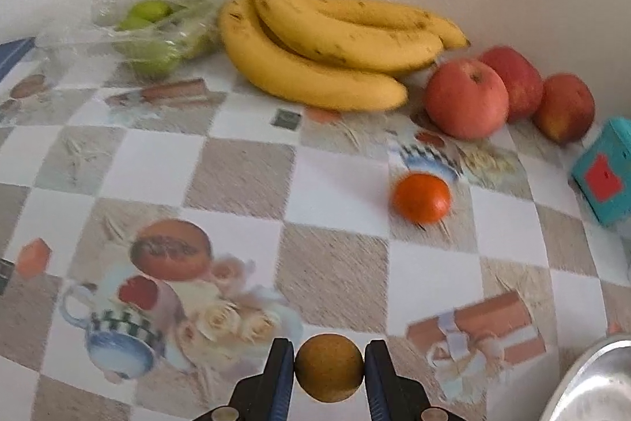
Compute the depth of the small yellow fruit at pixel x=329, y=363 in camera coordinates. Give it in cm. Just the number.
11.6
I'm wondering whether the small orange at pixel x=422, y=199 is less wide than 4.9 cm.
yes
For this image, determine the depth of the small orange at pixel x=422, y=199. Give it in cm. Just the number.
20.9
